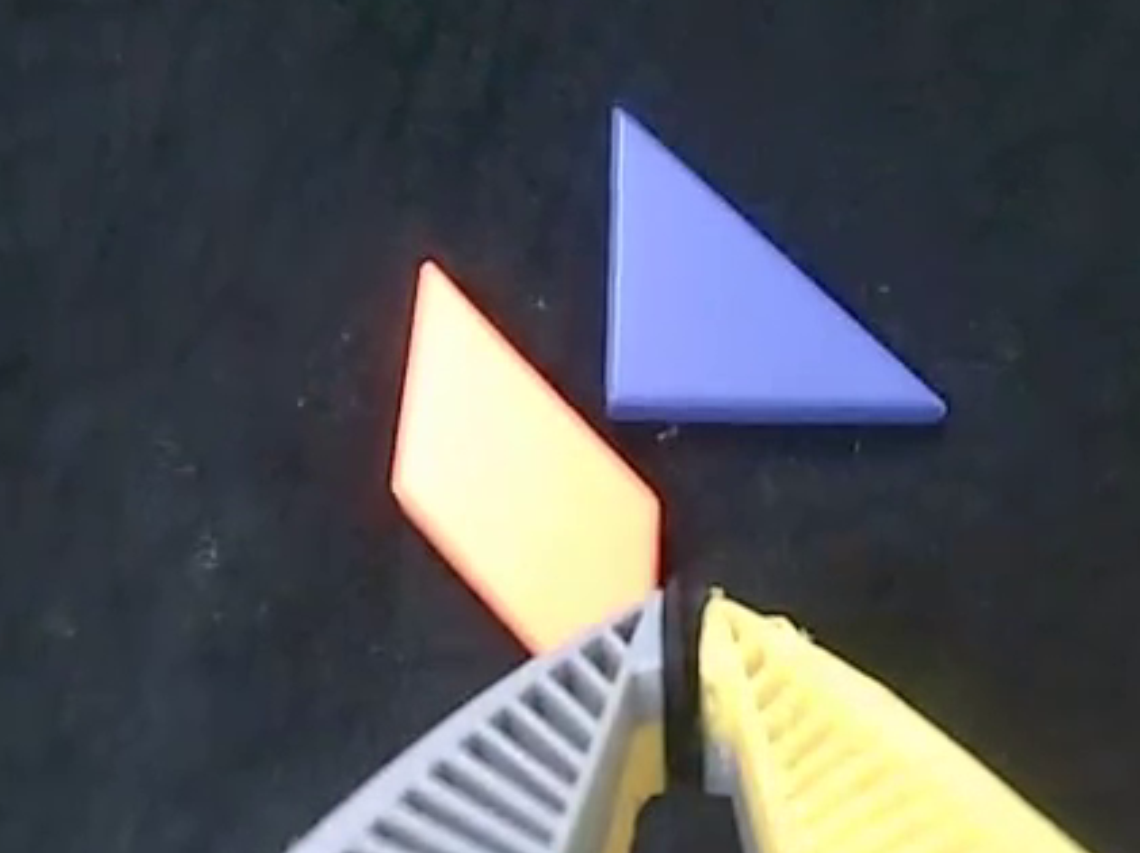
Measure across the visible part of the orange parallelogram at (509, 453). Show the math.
Physical size ≈ 2.7 cm
Opposite edges: (423, 535), (565, 401)
Size in pixels = √((565 - 423)² + (535 - 401)²) = 195 px
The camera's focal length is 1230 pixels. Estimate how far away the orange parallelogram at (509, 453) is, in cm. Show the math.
Depth = focal length × physical size / size in pixels = 1230 × 2.7 / 195 = 17.0 cm
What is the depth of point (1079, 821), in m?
0.17
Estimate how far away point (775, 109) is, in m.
0.20
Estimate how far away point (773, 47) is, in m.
0.21
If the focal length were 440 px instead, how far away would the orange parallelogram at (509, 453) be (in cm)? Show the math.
Depth = focal length × physical size / size in pixels = 440 × 2.7 / 195 = 6.1 cm
